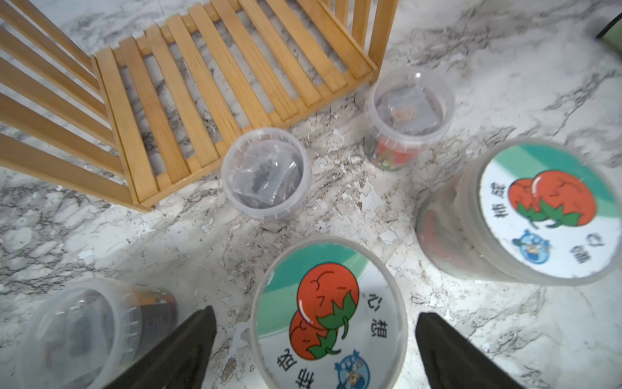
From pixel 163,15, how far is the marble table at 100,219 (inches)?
10.8

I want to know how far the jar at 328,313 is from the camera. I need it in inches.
4.2

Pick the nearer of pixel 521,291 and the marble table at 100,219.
pixel 521,291

